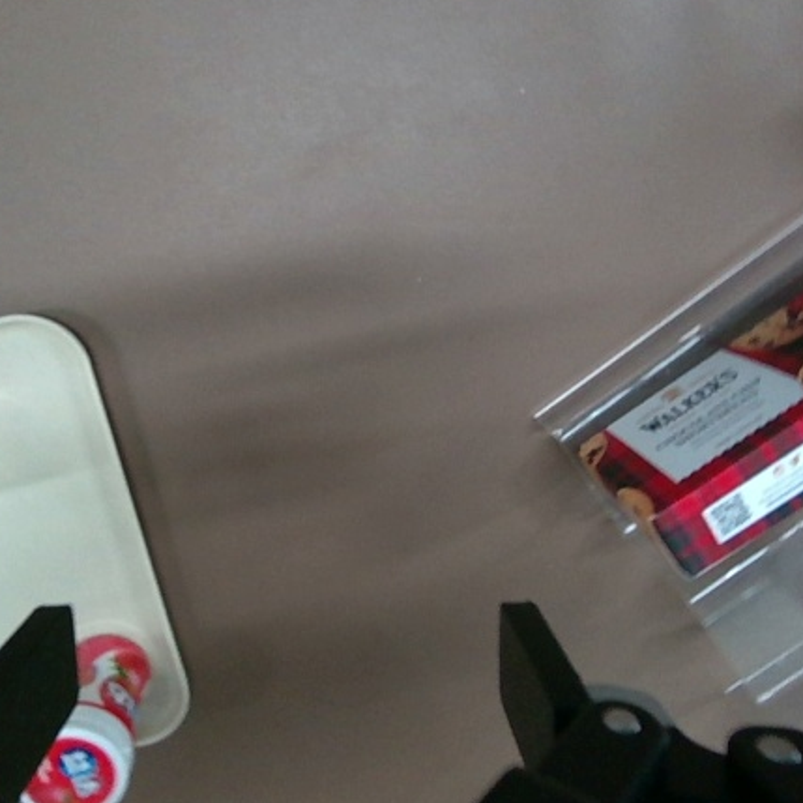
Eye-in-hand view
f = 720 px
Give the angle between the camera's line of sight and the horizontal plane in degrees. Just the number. 72
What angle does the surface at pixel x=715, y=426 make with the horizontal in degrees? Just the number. 87
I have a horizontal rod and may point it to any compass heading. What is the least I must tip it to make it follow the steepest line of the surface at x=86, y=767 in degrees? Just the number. 2
